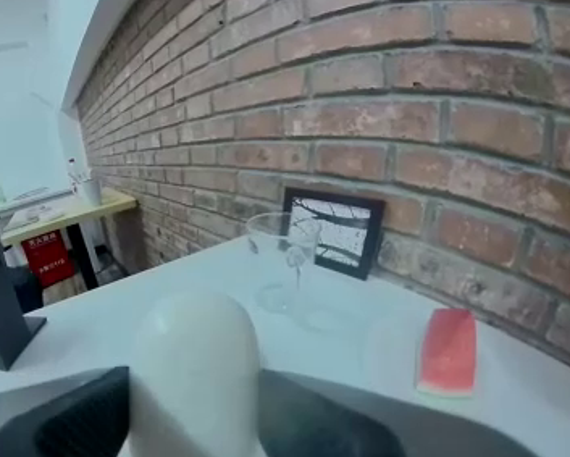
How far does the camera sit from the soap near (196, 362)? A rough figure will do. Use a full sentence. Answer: The soap near (196, 362) sits 77 mm from the camera.
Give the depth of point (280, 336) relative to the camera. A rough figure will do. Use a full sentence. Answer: Relative to the camera, point (280, 336) sits at a depth of 244 mm.
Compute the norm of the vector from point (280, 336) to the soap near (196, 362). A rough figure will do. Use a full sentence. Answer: Measured in 3D, the distance from point (280, 336) to the soap near (196, 362) is 181 mm.
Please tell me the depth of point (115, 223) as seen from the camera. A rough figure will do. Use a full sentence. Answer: The image puts point (115, 223) at a depth of 1345 mm.
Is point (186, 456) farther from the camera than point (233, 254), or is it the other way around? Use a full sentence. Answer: Measured from the camera, the farther of point (186, 456) and point (233, 254) is point (233, 254).
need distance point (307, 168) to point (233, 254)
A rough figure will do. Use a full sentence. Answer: Point (307, 168) and point (233, 254) are 188 mm apart.
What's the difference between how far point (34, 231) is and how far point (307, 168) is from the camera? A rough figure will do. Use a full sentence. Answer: The difference in camera distance, point (34, 231) minus point (307, 168), is 186 mm.
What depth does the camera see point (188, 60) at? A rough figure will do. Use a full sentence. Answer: Point (188, 60) has a depth from the camera of 506 mm.
